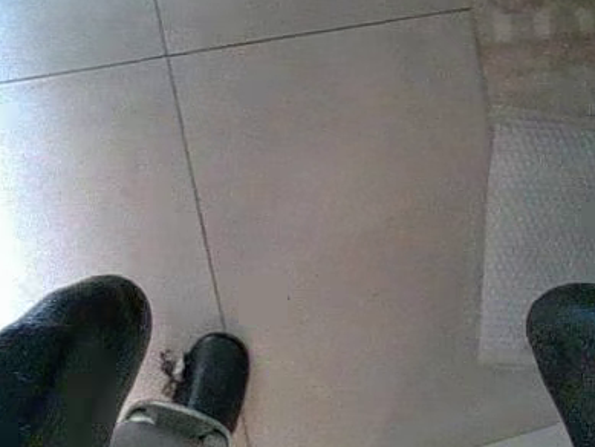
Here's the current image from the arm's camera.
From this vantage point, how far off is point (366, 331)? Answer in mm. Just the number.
663
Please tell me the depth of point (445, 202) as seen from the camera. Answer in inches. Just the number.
26.6
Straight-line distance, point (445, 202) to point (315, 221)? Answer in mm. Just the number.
144
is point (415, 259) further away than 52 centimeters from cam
Yes
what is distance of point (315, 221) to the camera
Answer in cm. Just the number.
65.5
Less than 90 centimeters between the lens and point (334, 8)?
Yes
